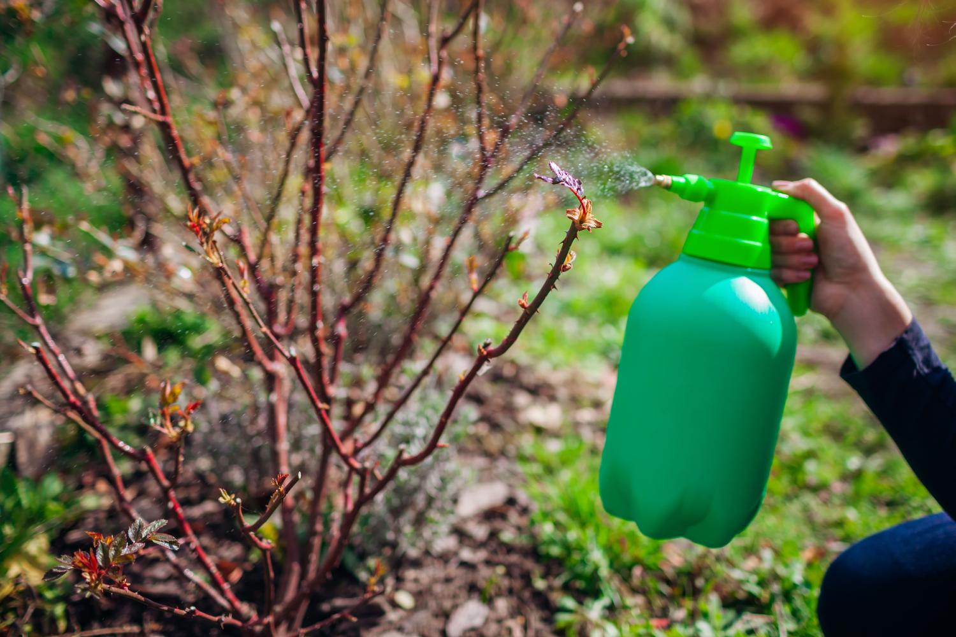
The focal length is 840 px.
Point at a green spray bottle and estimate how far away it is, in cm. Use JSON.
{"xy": [707, 367], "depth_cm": 58.5}
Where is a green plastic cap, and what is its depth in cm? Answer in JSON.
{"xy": [742, 216], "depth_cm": 60.0}
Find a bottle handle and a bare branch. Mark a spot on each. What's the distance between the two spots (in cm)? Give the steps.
Bottle handle: at (810, 230), depth ≈ 66.6 cm
Bare branch: at (440, 346), depth ≈ 65.8 cm
Difference in the image plane ≈ 30.7 cm
Depth difference = 66.6 − 65.8 = 0.8 cm
Distance = √(difference in the image plane² + depth difference²) = √(30.7² + 0.8²) = 30.7 cm
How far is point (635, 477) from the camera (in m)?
0.627
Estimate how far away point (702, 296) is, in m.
0.581
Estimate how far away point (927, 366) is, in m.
0.658
